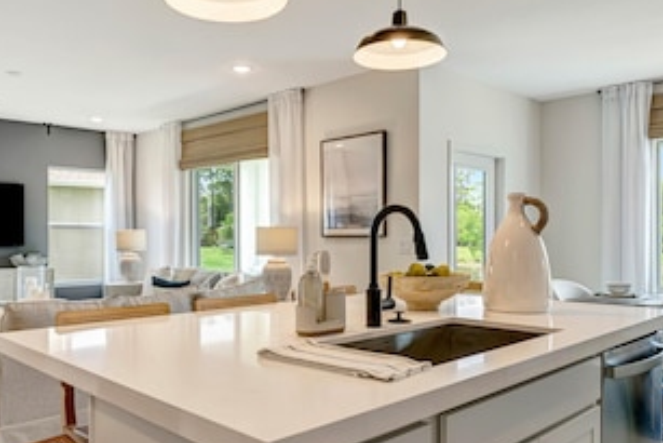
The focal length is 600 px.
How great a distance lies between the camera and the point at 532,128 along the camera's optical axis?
5.97 m

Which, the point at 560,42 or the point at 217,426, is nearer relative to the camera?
the point at 217,426

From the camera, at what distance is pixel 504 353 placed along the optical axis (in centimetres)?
148

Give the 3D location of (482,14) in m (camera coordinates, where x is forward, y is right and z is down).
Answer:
(3.67, 0.89, -1.23)

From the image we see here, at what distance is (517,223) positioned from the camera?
2.19m

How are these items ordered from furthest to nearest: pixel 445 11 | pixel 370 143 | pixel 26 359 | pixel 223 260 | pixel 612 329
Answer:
1. pixel 223 260
2. pixel 370 143
3. pixel 445 11
4. pixel 612 329
5. pixel 26 359

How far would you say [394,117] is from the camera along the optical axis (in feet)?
15.7

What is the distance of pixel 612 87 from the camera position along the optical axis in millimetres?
5477

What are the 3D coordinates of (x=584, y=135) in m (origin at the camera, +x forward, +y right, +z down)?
(5.75, 2.35, -0.80)

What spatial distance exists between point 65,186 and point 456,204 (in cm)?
505

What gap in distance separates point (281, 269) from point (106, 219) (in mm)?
3514

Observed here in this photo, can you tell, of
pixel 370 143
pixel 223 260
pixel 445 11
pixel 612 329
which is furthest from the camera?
pixel 223 260

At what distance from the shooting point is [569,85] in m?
5.43

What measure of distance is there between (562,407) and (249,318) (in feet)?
3.27

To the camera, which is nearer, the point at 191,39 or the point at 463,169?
the point at 191,39

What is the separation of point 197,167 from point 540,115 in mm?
3757

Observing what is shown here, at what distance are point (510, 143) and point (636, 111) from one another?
3.42 feet

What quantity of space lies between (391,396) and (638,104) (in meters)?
5.10

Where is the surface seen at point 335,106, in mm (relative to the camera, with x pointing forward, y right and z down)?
(5267, 24, -992)

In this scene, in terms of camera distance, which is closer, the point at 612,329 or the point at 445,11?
the point at 612,329

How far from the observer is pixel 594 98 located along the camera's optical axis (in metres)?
5.69

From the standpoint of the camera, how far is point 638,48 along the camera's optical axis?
4370mm

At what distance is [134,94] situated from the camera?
5.65 m
